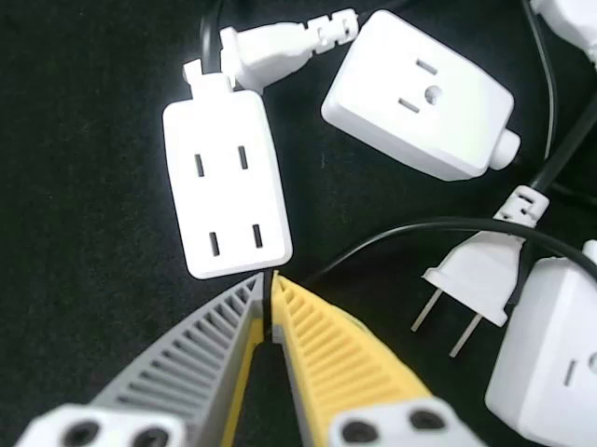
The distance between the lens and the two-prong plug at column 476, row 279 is 11.9 centimeters.
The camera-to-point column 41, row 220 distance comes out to 13.5 centimeters.
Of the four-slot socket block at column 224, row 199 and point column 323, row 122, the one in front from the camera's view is the four-slot socket block at column 224, row 199.
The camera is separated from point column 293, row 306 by 11.1 centimeters.
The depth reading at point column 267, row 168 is 11.3 centimeters.
